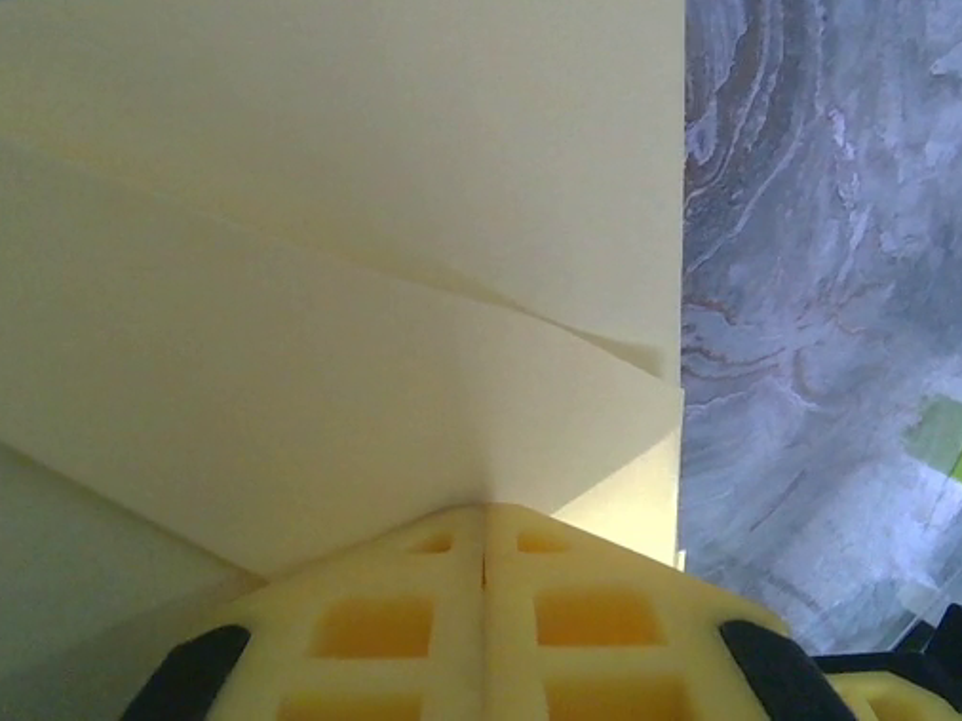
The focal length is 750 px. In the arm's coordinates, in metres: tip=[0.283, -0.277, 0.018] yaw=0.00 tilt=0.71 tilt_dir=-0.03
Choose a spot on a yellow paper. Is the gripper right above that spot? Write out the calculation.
Yellow paper: pixel (327, 246)
Going straight down, the gripper lands at: (455, 526)
Error right in the picture ≈ -0.014 m
Error up in the picture ≈ 0.044 m
Picture right, in the arm's axes = (cos(yaw), sin(yaw)) = (cos(0.00), sin(0.00)) = (1.000, 0.000)
Picture up, in the arm's axes = (-sin(yaw), cos(yaw)) = (0.000, 1.000)
Move = error right × picture right + error up × picture up = -0.014 × (1.000, 0.000) + 0.044 × (0.000, 1.000) = (-0.014, 0.044) m
New position = tip + move = (0.283, -0.277) + (-0.014, 0.044) = (0.269, -0.233) m
Length of the move = √((-0.014)² + 0.044²) = 0.046 m
Lined up (within 0.02 m)? 0.046 ≥ 0.02, so no
